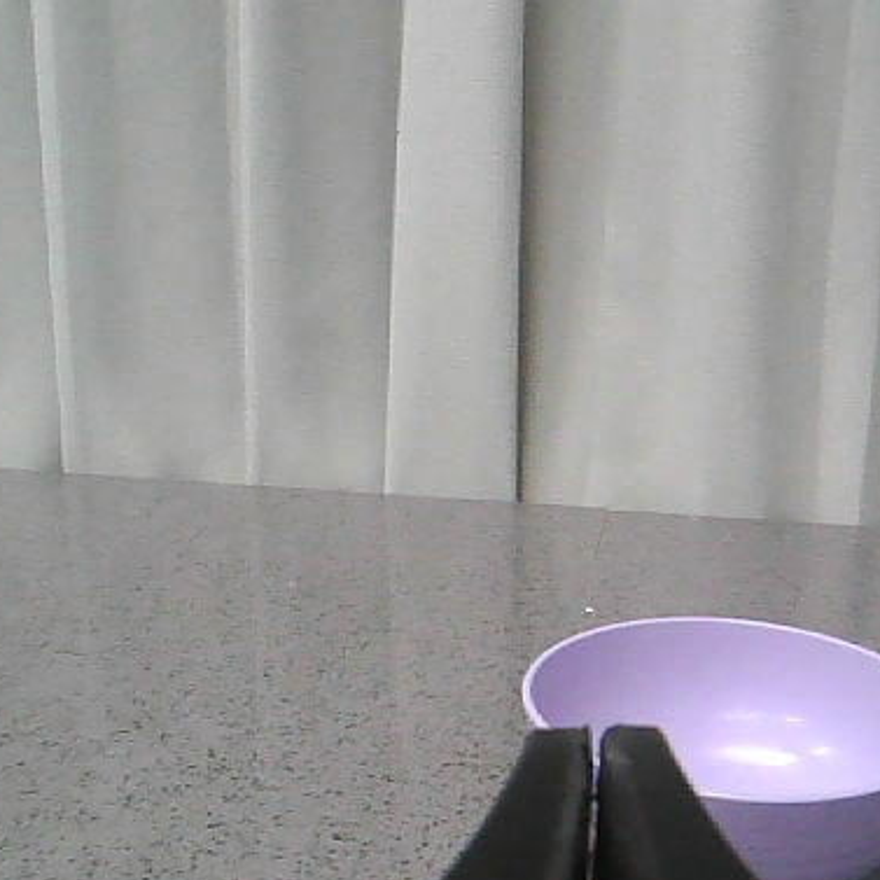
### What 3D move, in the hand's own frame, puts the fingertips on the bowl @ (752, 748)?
Right by 5.7 cm, then down by 15.2 cm, then forward by 25.6 cm

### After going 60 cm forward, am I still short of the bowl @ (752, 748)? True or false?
False

